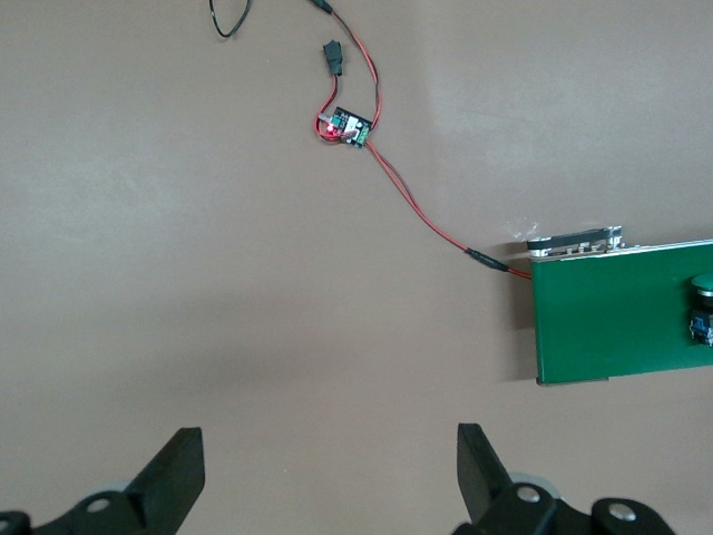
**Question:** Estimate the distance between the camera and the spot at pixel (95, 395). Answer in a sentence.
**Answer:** The camera is 60.6 cm from the spot at pixel (95, 395).

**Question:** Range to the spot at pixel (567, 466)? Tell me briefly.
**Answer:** About 60.7 cm from the camera.

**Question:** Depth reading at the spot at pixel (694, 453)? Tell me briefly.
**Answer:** Looks like 59.9 cm.

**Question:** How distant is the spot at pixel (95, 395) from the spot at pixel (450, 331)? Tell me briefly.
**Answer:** Straight line: 50.6 cm.

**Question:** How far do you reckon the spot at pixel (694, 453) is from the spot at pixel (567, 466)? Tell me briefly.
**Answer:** Roughly 17.5 cm in a straight line.

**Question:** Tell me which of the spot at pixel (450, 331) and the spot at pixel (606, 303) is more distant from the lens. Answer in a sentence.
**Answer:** It would be the spot at pixel (450, 331).

